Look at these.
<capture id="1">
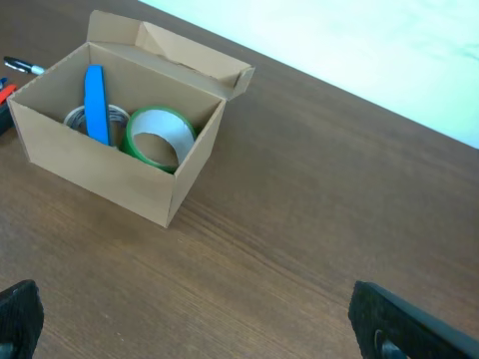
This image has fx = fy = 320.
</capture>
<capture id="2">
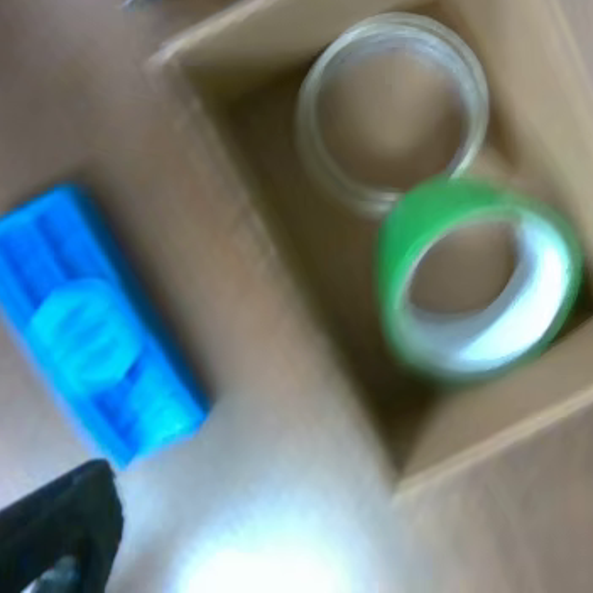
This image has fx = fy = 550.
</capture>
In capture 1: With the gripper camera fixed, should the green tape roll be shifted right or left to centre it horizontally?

right

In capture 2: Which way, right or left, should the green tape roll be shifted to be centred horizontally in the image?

left

